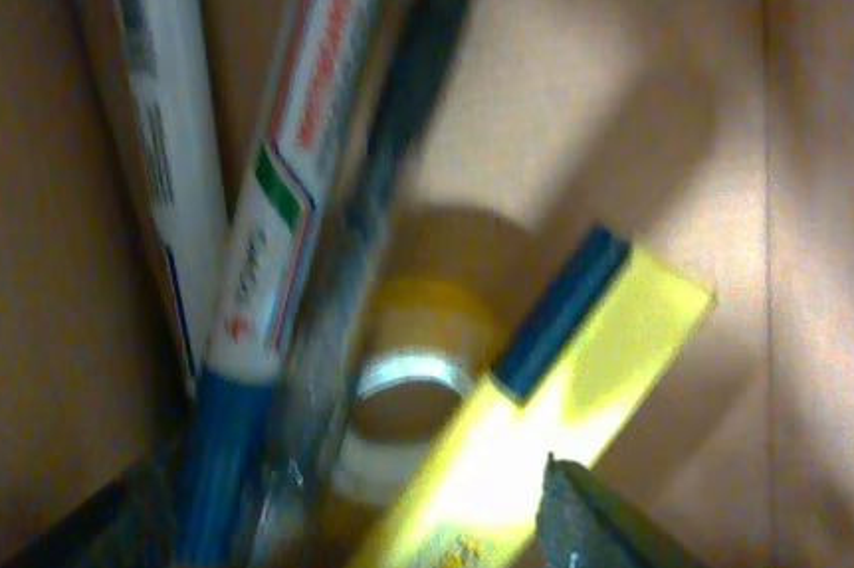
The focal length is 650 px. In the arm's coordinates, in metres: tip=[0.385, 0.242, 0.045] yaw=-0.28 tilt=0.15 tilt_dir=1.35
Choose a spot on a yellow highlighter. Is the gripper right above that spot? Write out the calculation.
Yellow highlighter: at (615, 317)
Spot straight below the gripper: (362, 380)
Offset right in the image ≈ 0.042 m
Offset up in the image ≈ 0.019 m
Image right, in the arm's axes = (cos(yaw), sin(yaw)) = (cos(-0.28), sin(-0.28)) = (0.961, -0.276)
Image up, in the arm's axes = (-sin(yaw), cos(yaw)) = (0.276, 0.961)
Move = offset right * image right + offset up * image up = 0.042 * (0.961, -0.276) + 0.019 * (0.276, 0.961) = (0.046, 0.007) m
New position = tip + move = (0.385, 0.242) + (0.046, 0.007) = (0.431, 0.249) m
Distance to move = sqrt(0.046^2 + 0.007^2) = 0.047 m
Lined up (within 0.02 m)? 0.047 >= 0.02, so no
